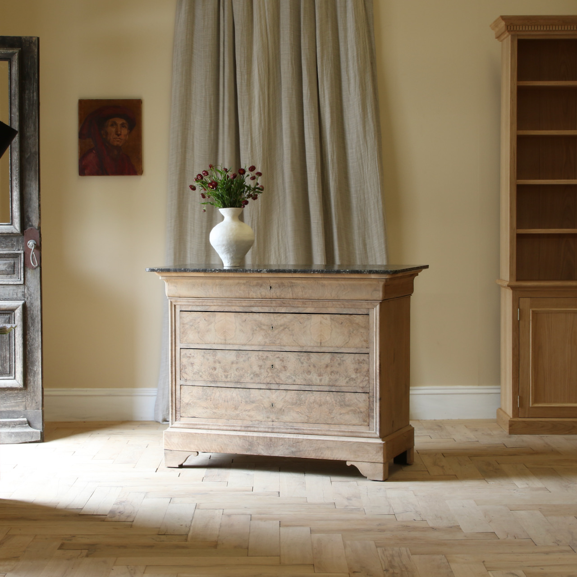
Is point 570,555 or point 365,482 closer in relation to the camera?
point 570,555

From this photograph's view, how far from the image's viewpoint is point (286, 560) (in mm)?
2006

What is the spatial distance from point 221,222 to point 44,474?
1403 mm

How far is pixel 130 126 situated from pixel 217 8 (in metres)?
0.85

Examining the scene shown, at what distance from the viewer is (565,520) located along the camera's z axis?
2287mm

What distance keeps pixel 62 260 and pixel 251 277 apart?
1.62 metres

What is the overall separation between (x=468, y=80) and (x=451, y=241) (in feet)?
3.12

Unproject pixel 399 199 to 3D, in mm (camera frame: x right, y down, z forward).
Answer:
(664, -535, 3697)

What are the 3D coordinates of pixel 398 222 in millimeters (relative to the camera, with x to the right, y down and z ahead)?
(658, -399, 3709)

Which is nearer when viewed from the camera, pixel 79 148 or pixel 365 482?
pixel 365 482

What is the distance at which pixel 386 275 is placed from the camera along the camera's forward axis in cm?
256

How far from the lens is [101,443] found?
10.7 ft

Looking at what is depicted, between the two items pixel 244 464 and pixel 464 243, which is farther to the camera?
pixel 464 243

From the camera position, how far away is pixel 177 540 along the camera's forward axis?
2.14 m

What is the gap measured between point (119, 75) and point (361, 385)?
2.38 metres

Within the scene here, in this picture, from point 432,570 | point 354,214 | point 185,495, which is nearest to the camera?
point 432,570

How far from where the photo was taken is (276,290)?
2725 millimetres

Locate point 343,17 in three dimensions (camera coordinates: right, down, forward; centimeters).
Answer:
(31, -155, 353)

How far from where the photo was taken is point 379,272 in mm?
2527

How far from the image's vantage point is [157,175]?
3.73 metres

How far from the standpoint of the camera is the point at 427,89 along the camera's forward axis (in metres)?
3.66

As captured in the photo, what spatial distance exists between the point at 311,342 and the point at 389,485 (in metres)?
0.69

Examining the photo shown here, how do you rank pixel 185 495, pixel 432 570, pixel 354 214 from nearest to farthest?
pixel 432 570, pixel 185 495, pixel 354 214
